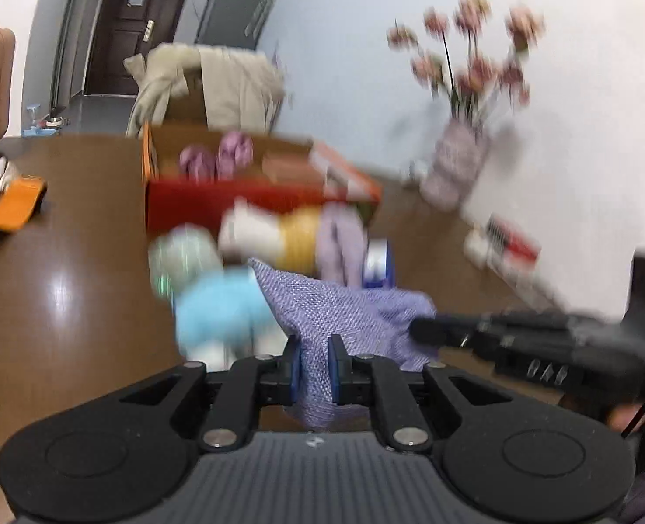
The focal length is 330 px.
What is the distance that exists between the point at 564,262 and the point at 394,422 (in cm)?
76.3

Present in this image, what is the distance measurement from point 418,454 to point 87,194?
0.464 meters

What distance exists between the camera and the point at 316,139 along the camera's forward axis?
1.557 metres

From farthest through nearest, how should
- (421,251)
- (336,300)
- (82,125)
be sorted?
(82,125) → (421,251) → (336,300)

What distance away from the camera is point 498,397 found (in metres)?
0.071

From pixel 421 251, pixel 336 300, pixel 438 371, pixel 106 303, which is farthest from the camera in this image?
pixel 421 251

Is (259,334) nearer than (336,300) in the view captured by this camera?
No

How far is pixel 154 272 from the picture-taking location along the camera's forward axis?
0.267 m

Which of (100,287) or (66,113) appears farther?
(66,113)

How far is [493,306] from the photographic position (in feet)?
1.536

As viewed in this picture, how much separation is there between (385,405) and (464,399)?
0.020m

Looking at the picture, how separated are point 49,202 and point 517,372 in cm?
49.1

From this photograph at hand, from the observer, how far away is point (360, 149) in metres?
1.261

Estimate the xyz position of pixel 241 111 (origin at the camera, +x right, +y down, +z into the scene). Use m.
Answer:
(-0.286, -0.535, 1.048)

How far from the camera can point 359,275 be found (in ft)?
0.994

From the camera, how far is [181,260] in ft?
0.833

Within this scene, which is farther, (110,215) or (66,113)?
(66,113)

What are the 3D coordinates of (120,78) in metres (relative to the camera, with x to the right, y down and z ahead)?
(-2.683, -2.460, 3.234)

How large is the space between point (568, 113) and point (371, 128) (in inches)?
30.84

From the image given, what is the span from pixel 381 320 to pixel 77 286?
26.4 centimetres

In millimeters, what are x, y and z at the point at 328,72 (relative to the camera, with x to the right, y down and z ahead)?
(33, -963, 1467)

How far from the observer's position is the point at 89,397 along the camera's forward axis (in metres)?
0.170

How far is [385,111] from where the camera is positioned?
3.691 feet
